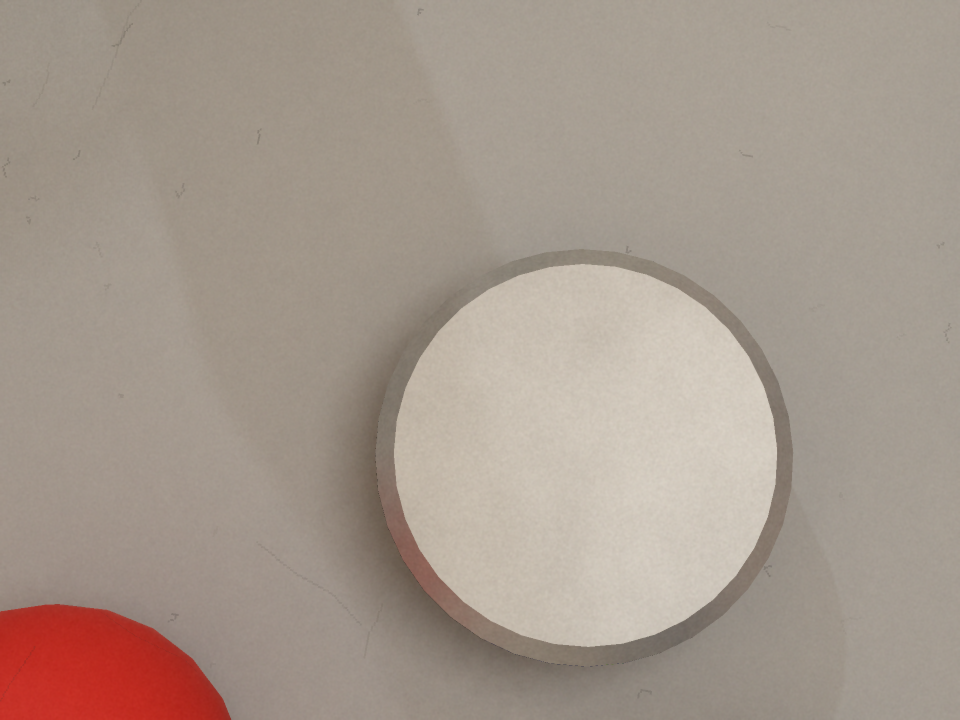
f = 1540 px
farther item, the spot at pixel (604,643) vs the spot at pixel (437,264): The spot at pixel (437,264).
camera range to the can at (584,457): 0.308 m.
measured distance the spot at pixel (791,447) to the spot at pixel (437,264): 0.091 m.
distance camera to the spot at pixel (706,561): 0.305 m.
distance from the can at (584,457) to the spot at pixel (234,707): 0.097 m.
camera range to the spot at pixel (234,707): 0.336 m.
